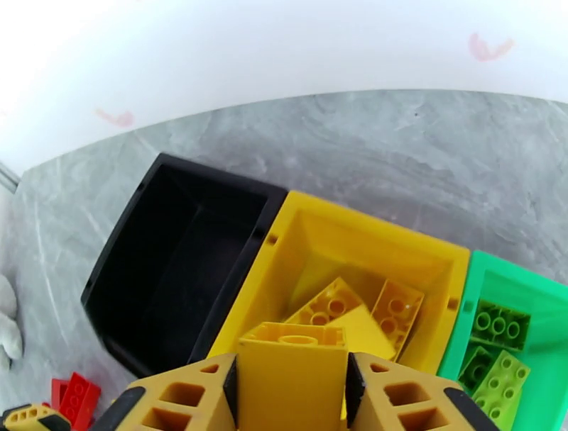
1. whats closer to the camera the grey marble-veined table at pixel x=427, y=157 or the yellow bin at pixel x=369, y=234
The yellow bin.
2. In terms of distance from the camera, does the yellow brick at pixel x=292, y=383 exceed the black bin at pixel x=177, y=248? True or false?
False.
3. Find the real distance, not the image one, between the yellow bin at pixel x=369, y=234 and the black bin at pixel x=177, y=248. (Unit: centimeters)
About 18.5 centimeters.
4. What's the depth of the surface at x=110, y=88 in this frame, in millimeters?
About 301 millimeters.
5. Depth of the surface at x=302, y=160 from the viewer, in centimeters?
About 29.3 centimeters.
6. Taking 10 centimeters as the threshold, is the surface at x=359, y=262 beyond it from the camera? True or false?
True.
